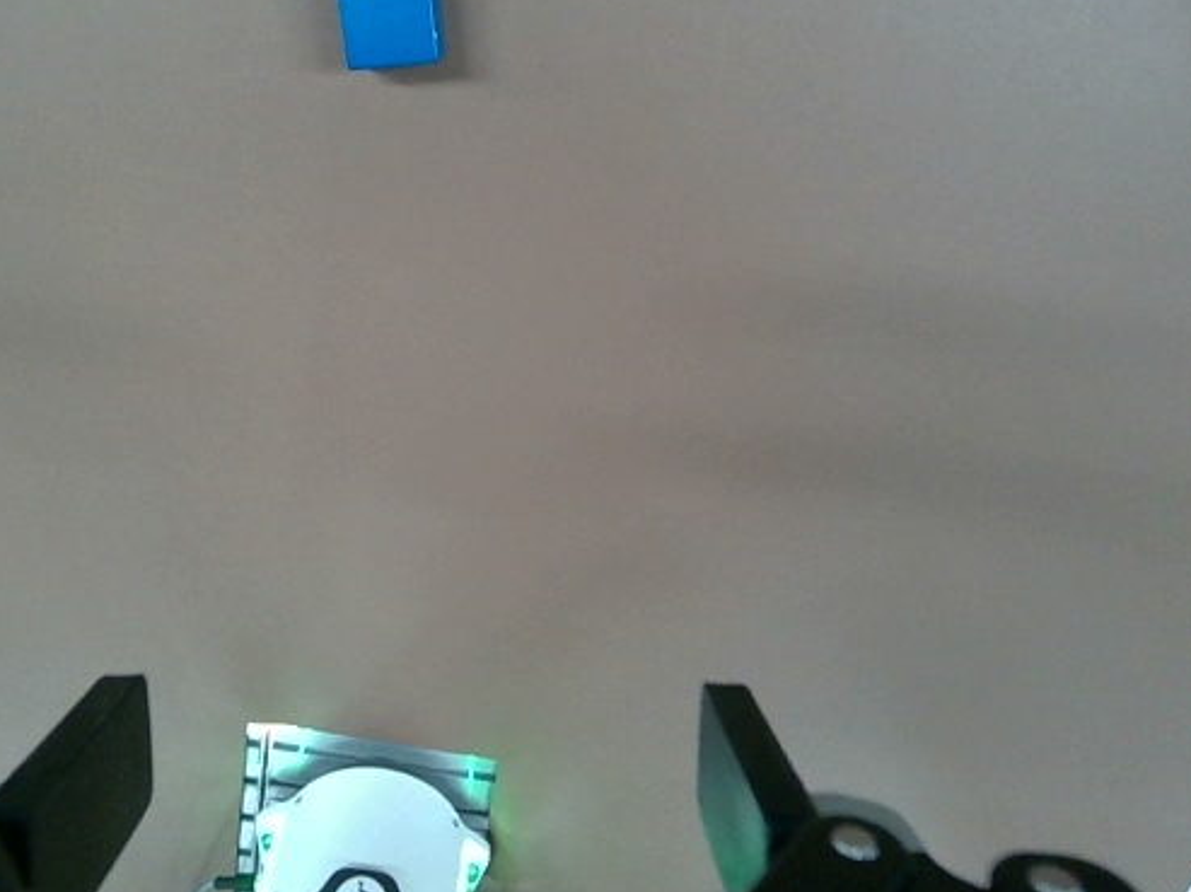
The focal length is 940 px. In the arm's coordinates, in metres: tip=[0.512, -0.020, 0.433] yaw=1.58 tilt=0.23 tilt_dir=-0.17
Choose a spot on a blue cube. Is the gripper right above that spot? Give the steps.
Blue cube: pixel (385, 18)
Where the gripper would land: (498, 221)
Offset right in the picture ~ -0.057 m
Offset up in the picture ~ 0.119 m
Picture right, in the arm's axes = (cos(yaw), sin(yaw)) = (cos(1.58), sin(1.58)) = (-0.009, 1.000)
Picture up, in the arm's axes = (-sin(yaw), cos(yaw)) = (-1.000, -0.009)
Move = offset right * picture right + offset up * picture up = -0.057 * (-0.009, 1.000) + 0.119 * (-1.000, -0.009) = (-0.118, -0.058) m
Target = tip + move = (0.512, -0.020) + (-0.118, -0.058) = (0.394, -0.078) m
Distance to move = sqrt((-0.118)**2 + (-0.058)**2) = 0.131 m
Lined up (within 0.02 m)? 0.131 >= 0.02, so no
